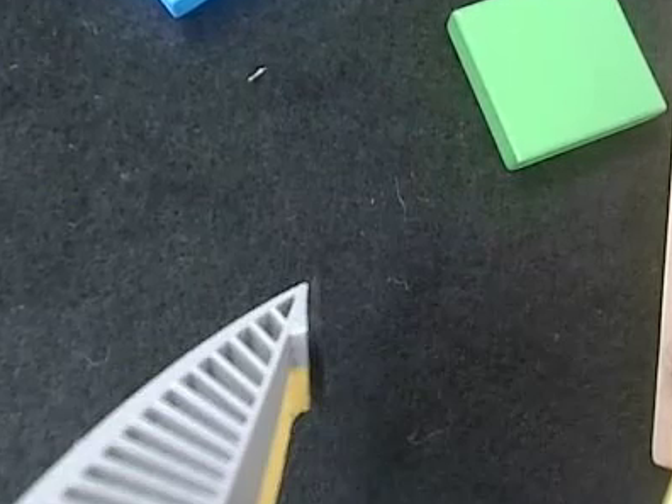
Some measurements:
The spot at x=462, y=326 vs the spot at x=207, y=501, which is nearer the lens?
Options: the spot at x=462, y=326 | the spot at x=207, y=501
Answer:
the spot at x=207, y=501
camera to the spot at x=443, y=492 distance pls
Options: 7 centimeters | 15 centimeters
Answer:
15 centimeters
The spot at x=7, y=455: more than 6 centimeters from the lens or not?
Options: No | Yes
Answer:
Yes
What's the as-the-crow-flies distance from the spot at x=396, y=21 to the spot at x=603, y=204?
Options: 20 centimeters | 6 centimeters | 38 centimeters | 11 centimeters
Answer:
6 centimeters
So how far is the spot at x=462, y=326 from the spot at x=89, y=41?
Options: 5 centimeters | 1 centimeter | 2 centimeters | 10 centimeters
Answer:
10 centimeters
